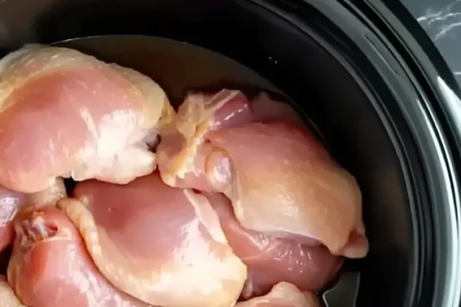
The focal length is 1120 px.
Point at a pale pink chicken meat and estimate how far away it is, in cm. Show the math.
Position in the image: (264, 168)
Edge pixels: (177, 116), (367, 240)
Size in pixels = sqrt((367 - 177)**2 + (240 - 116)**2) = 227 px
Physical size ~ 11.0 cm
Depth = focal length * physical size / size in pixels = 1120 * 11.0 / 227 = 54.3 cm
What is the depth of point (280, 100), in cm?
58.0
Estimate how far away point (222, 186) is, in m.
0.545
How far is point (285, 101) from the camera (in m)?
0.581
